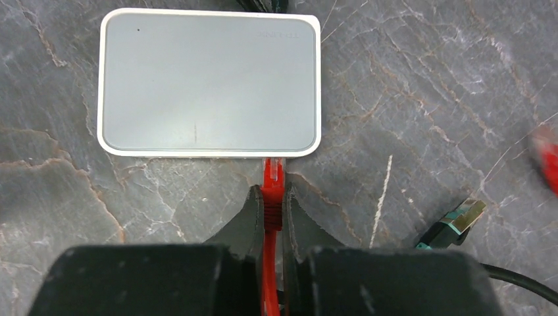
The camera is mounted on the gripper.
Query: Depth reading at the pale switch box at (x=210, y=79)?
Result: 13.7 cm.
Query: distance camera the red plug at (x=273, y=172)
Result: Looks like 14.5 cm.
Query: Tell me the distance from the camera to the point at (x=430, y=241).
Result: Approximately 15.3 cm.
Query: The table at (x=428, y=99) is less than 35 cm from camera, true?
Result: Yep.
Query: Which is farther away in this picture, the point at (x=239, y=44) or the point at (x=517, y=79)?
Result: It's the point at (x=517, y=79).
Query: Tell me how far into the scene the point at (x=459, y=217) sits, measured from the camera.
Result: About 15.2 cm.
